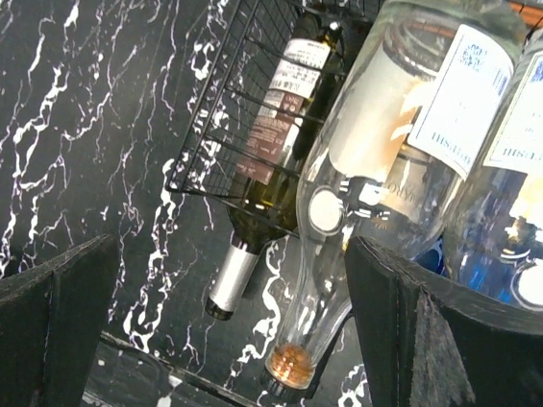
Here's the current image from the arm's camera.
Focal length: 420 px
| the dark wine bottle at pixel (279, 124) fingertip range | 22 cm |
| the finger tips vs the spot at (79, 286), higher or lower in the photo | higher |
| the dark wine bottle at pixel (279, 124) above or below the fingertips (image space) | above |
